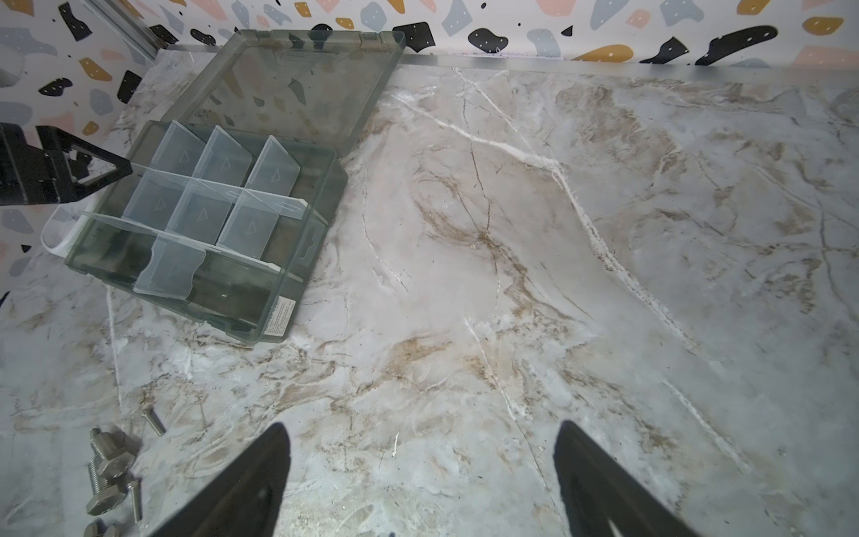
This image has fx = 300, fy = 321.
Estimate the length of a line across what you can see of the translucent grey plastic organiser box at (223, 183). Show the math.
True size ≈ 41.3 cm
Edges: (170, 309), (289, 30)
Size in pixels = √((289 - 170)² + (309 - 30)²) = 303 px
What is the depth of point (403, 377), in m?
0.277
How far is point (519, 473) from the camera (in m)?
0.236
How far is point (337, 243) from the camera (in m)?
0.336
